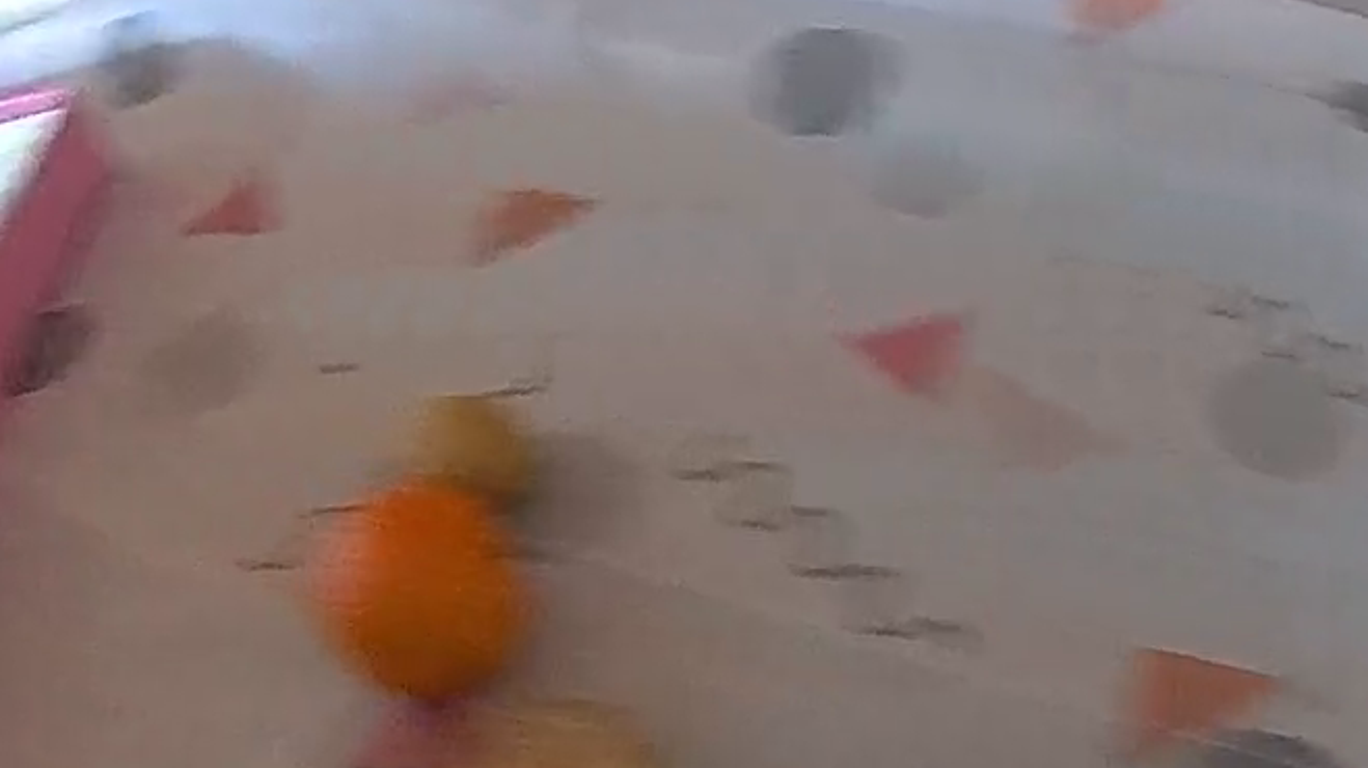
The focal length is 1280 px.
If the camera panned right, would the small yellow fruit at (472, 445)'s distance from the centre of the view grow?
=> yes
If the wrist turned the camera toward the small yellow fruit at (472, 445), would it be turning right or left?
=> left
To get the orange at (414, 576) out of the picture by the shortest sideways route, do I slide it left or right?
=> left
